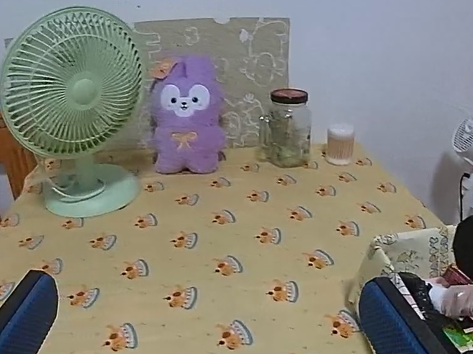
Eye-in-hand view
<question>Judging by the image, how wide do you think the purple plush toy is? (Unit: inches) Answer in a sentence.</question>
<answer>It measures about 4.9 inches.</answer>
<question>Can you tell how far the green fan is from the camera? (Unit: inches) Answer in a sentence.</question>
<answer>I'd estimate 18.6 inches.</answer>
<question>Depth of the purple plush toy from the viewer? (Unit: inches) Tell me briefly.</question>
<answer>27.5 inches or so.</answer>
<question>What's the spatial distance between the purple plush toy at pixel (189,135) and the green fan at pixel (72,74)? (Unit: inches) Tell me briefly.</question>
<answer>Best guess: 10.9 inches.</answer>
<question>Measure longest side of the purple plush toy. (Unit: inches) Tell me briefly.</question>
<answer>9.0 inches.</answer>
